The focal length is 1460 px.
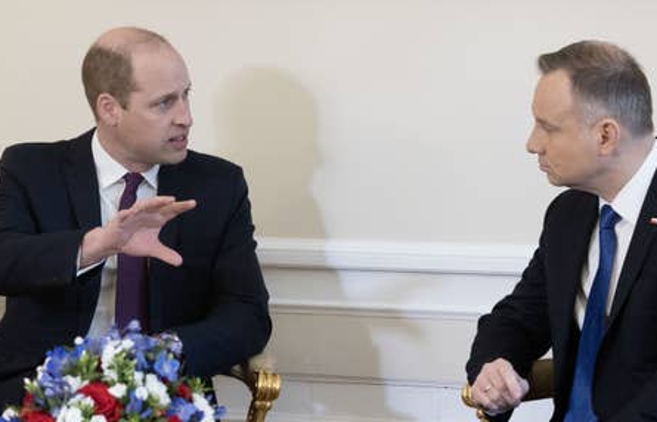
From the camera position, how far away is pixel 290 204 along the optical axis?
4.40m

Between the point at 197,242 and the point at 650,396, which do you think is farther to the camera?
the point at 197,242

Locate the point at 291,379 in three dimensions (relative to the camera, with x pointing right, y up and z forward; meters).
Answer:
(-0.11, -0.52, 4.49)

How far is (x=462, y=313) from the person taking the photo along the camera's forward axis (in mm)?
4316

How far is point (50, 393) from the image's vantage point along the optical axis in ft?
8.62

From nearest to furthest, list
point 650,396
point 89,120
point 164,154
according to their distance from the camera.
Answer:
point 650,396 < point 164,154 < point 89,120

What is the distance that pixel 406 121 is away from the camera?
14.2 feet

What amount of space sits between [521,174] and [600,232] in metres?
0.93

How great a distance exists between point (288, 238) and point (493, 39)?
854 mm

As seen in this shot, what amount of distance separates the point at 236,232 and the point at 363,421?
2.81 feet

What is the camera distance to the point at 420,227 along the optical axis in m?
4.34

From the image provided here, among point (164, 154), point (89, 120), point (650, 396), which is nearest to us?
point (650, 396)

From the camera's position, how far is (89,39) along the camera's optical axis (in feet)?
14.8

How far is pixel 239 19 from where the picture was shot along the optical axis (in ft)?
14.4

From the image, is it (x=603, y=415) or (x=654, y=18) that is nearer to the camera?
(x=603, y=415)

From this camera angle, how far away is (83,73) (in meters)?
3.88

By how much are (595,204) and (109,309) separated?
50.8 inches

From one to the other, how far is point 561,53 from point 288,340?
1509 millimetres

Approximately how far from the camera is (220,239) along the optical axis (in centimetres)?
393

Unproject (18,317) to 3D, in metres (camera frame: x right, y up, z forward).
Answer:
(-0.82, -0.28, 3.85)

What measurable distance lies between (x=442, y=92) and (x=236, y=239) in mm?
808

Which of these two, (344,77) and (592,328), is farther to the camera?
(344,77)

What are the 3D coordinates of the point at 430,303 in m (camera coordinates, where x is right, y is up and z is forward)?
(0.30, -0.27, 4.34)
